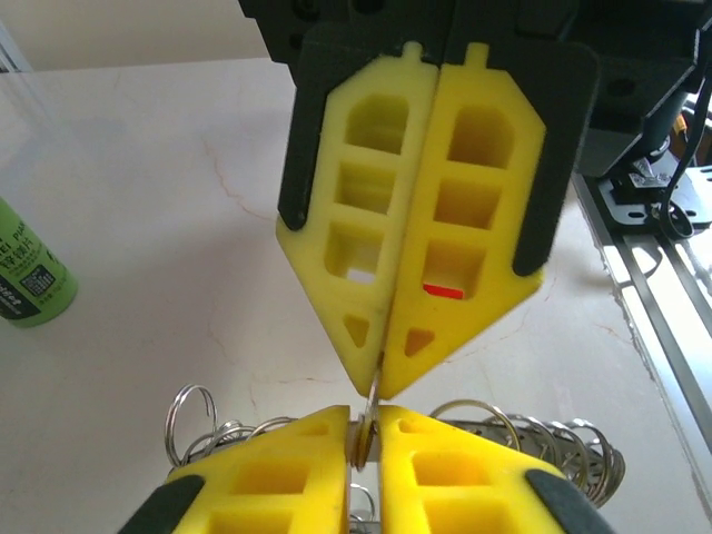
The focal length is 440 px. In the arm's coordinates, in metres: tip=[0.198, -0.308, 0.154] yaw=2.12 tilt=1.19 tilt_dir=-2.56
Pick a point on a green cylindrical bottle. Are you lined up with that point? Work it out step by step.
Green cylindrical bottle: at (38, 288)
Going straight down, the gripper lands at: (363, 429)
Error right in the image ≈ -0.222 m
Error up in the image ≈ 0.144 m
Image right, in the arm's axes = (cos(yaw), sin(yaw)) = (cos(2.12), sin(2.12)) = (-0.522, 0.853)
Image up, in the arm's axes = (-sin(yaw), cos(yaw)) = (-0.853, -0.522)
Move = error right * image right + error up * image up = -0.222 * (-0.522, 0.853) + 0.144 * (-0.853, -0.522) = (-0.007, -0.265) m
New position = tip + move = (0.198, -0.308) + (-0.007, -0.265) = (0.191, -0.573) m
Length of the move = sqrt((-0.007)^2 + (-0.265)^2) = 0.265 m
Lined up (within 0.02 m)? 0.265 >= 0.02, so no
